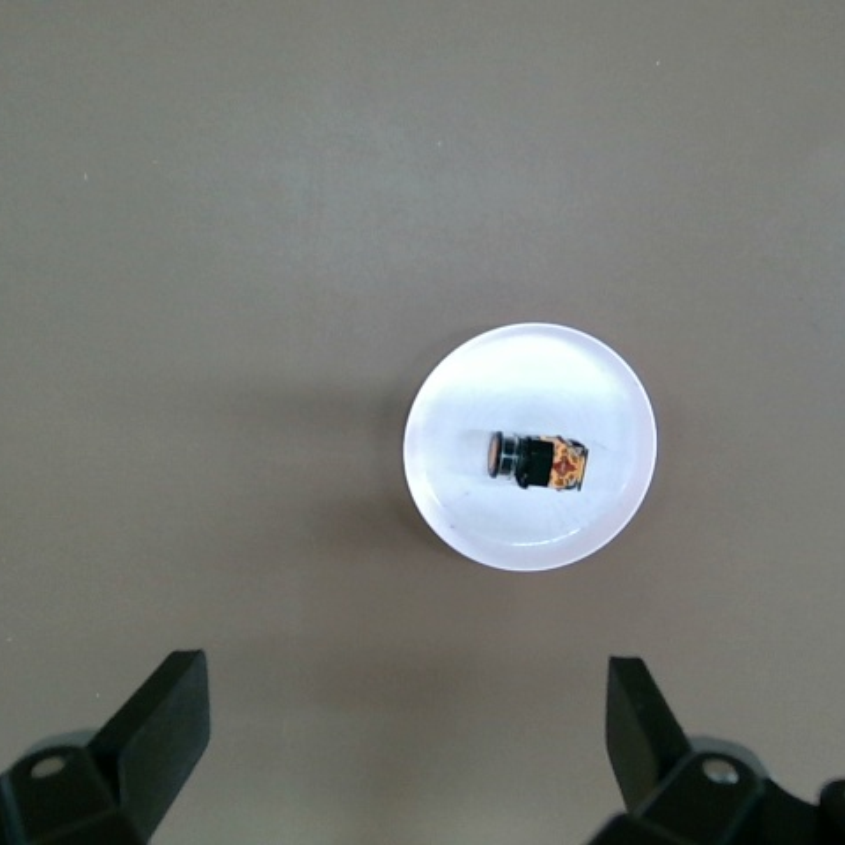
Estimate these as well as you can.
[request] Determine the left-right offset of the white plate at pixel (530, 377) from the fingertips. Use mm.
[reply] 66 millimeters to the right
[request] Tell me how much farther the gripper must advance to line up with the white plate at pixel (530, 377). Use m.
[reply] Approximately 0.342 meters
